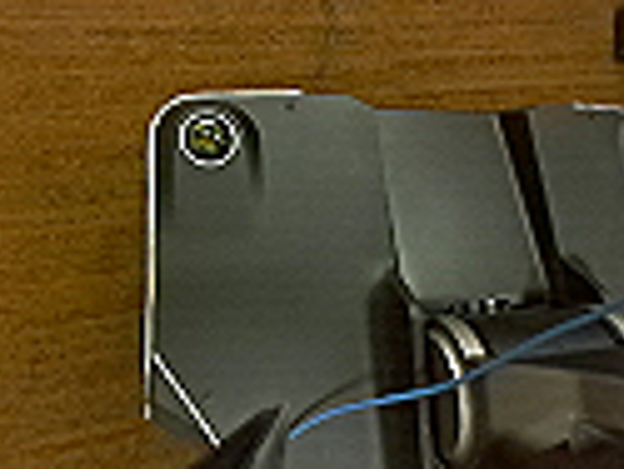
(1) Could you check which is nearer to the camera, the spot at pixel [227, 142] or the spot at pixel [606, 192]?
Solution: The spot at pixel [227, 142]
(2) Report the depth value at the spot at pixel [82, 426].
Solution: 658 millimetres
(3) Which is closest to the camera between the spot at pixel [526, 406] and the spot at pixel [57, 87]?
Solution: The spot at pixel [526, 406]
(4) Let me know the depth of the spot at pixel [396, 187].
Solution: 491 millimetres
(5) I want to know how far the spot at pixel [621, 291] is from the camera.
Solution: 480 millimetres
